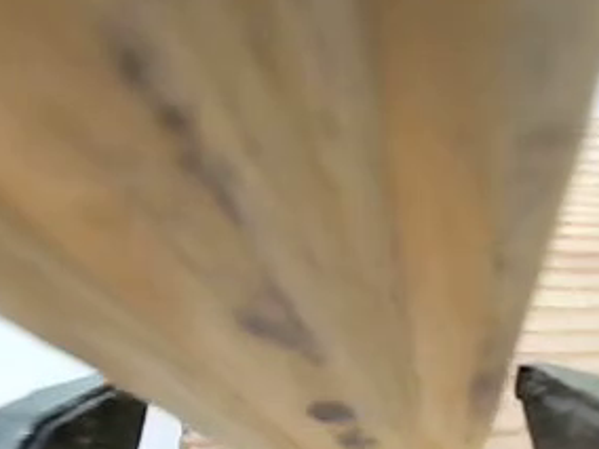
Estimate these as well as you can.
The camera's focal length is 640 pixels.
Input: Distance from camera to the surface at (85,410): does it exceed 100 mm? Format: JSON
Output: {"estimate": false}
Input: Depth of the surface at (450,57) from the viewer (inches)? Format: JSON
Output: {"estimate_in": 1.6}
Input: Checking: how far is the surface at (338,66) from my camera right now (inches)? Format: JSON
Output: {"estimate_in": 1.6}
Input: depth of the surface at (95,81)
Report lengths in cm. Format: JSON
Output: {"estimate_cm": 4.0}
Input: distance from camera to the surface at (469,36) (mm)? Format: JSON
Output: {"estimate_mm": 39}
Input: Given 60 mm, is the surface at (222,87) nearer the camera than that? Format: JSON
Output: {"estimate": true}
